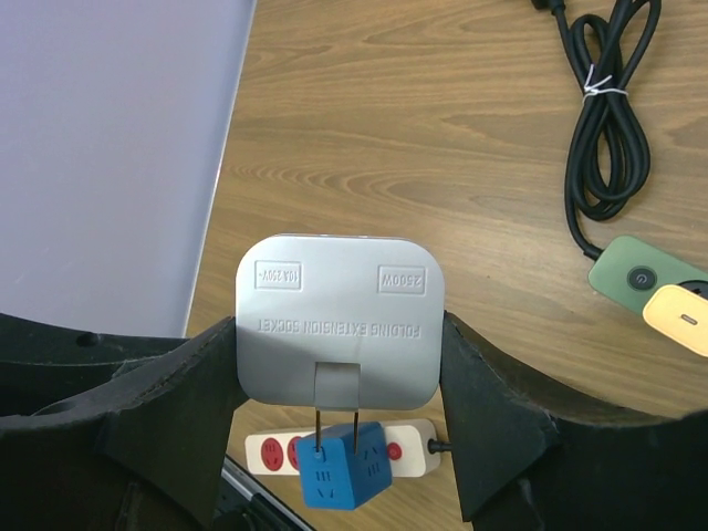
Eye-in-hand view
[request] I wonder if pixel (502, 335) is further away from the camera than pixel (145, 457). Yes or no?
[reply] yes
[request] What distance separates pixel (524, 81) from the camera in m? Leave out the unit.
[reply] 0.384
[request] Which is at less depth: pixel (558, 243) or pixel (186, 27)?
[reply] pixel (558, 243)
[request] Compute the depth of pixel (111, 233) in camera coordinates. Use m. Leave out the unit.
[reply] 0.613
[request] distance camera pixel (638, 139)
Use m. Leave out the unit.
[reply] 0.310
